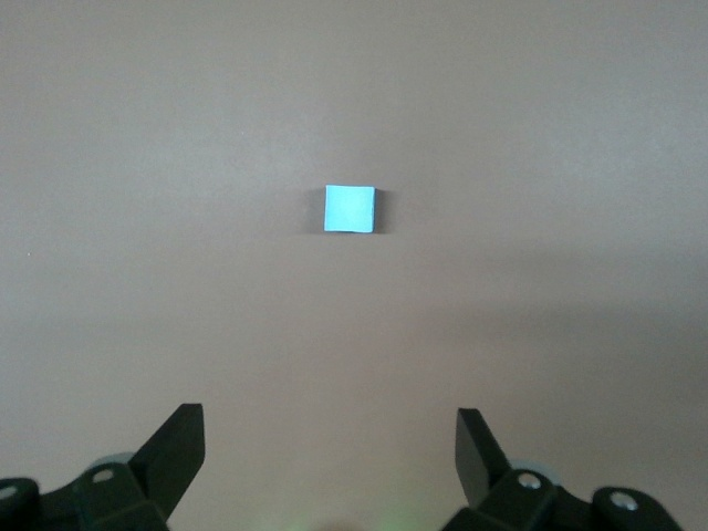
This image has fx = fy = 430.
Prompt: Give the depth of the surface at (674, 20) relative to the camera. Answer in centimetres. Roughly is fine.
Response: 54 cm

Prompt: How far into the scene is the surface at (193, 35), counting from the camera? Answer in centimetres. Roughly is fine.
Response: 59 cm

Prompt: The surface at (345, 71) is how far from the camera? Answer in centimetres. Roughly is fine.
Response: 58 cm

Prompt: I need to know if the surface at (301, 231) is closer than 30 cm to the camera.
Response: no

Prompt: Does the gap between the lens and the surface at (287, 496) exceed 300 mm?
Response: yes

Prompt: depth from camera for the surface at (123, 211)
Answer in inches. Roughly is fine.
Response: 25 in

